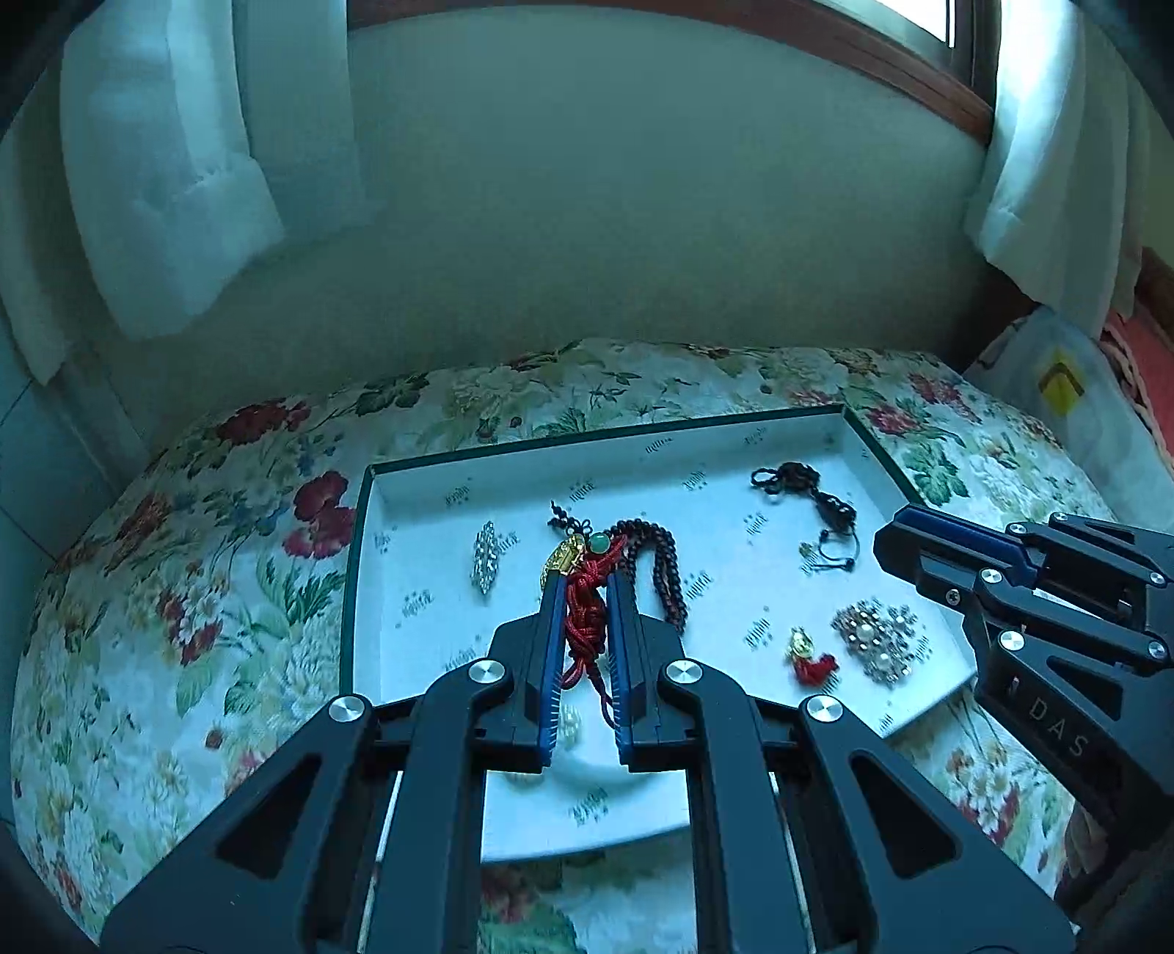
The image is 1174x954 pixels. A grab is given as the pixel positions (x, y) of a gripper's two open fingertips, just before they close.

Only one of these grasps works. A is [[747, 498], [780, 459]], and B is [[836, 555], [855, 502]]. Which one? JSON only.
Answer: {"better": "B", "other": "blocked"}

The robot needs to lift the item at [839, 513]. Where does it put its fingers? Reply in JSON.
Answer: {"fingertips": [[825, 552], [850, 493]]}

